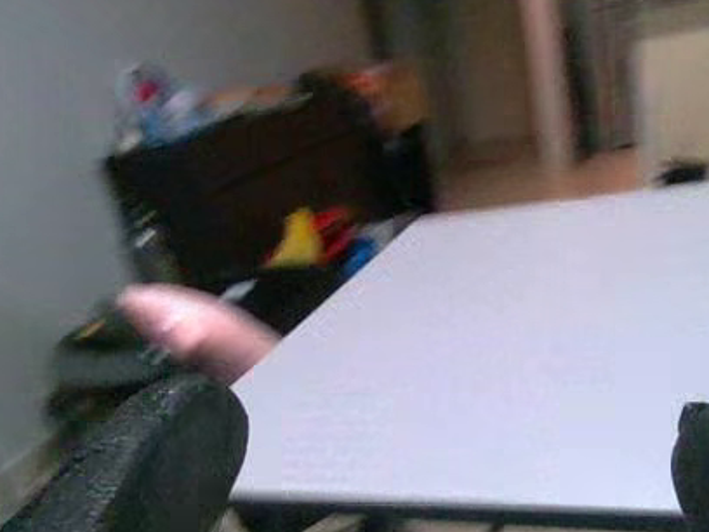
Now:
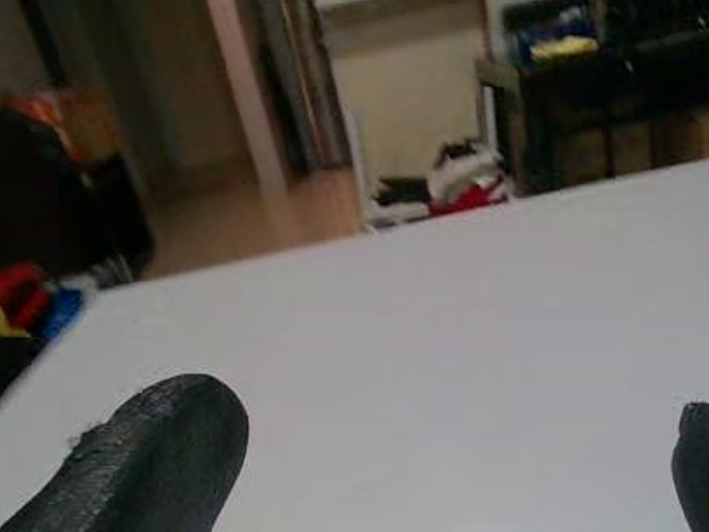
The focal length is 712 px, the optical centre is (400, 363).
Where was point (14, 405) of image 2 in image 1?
[357, 286]
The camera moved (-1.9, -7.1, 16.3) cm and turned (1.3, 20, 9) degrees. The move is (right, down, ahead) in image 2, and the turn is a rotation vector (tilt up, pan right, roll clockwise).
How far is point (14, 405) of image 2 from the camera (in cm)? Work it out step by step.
Match in image 1: (357, 286)
Lens distortion: small
With the camera's turn undone = (357, 286) rotated by (-1.3, -20, -9) degrees = (81, 325)
Parallax in y = 325 - 405 = -80 px
Pixels from centre = 325 - 363 = -38 px
Depth = (focal length × move down - pixels from centre × move ahead) / parallax = (712 × (-7.1) - (-38) × 16.3) / (-80) = (-5055.2 - (-619.4)) / (-80) = -4435.8 / (-80) = 55.4 cm
